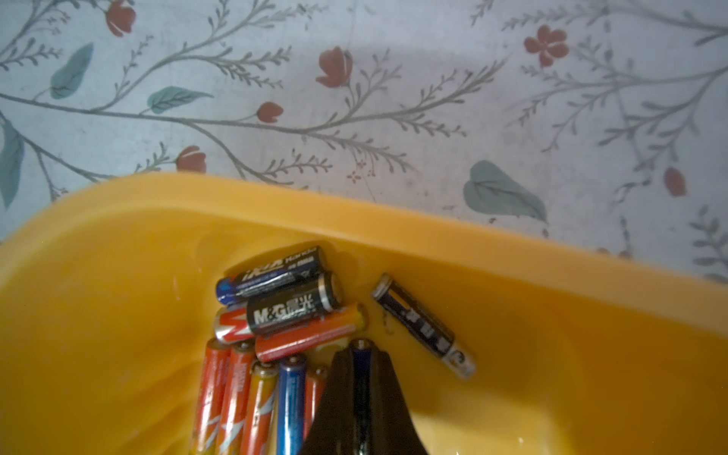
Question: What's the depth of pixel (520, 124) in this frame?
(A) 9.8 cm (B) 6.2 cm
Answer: (A) 9.8 cm

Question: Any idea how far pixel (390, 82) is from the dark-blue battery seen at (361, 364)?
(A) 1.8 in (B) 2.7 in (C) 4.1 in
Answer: (C) 4.1 in

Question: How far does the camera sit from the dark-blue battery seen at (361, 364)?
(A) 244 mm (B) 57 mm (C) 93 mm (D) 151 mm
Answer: (C) 93 mm

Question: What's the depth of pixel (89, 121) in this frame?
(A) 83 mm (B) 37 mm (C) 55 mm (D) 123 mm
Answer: (D) 123 mm

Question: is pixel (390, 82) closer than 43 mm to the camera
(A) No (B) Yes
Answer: (A) No

